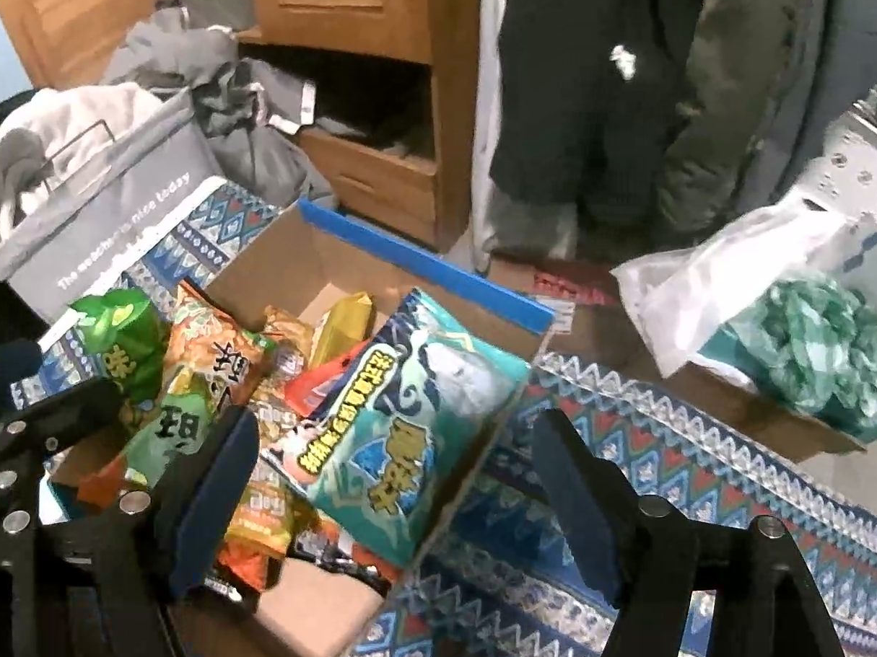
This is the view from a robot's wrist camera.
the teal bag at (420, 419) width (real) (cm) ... 9.0
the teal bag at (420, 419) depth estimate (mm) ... 247
